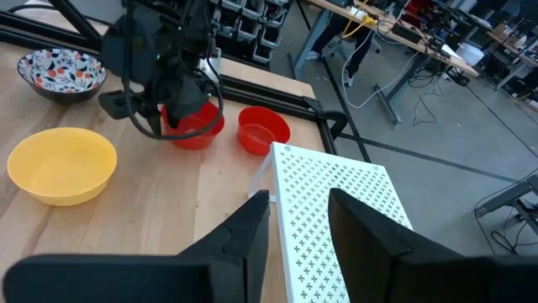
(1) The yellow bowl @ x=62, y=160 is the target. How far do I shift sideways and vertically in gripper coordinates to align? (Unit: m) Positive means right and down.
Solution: -0.320, 0.095
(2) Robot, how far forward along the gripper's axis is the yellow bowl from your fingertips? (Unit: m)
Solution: 0.275
